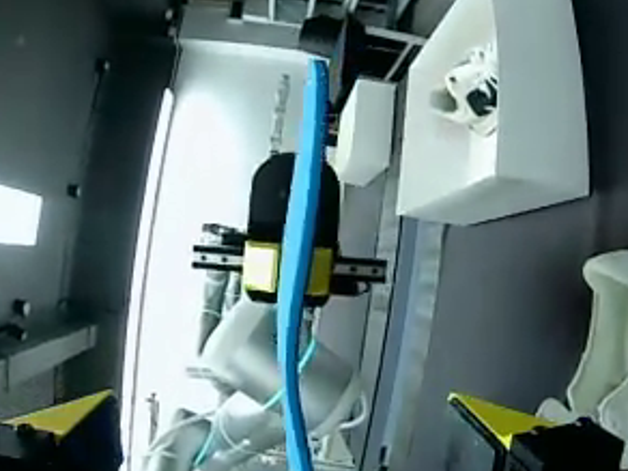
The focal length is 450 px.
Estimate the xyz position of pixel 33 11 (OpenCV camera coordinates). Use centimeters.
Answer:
(-230.4, -188.4, 289.3)

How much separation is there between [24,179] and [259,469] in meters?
3.212

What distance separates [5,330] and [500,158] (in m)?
4.107

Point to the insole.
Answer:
(297,267)

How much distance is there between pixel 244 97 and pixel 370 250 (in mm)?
3715

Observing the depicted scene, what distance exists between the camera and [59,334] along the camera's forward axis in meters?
3.831

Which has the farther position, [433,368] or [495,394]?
[433,368]

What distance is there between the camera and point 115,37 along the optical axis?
4.670 m

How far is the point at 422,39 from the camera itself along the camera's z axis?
3.588m

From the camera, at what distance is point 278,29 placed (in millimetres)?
4785

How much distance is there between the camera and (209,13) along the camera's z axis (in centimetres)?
480.8

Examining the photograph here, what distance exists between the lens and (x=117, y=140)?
15.372ft

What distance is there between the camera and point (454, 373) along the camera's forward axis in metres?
0.787

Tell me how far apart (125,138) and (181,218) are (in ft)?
3.718

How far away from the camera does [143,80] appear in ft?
15.523

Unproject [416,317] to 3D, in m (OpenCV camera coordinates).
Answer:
(0.245, 0.194, 1.048)

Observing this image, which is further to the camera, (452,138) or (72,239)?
(72,239)

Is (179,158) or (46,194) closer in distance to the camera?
(46,194)
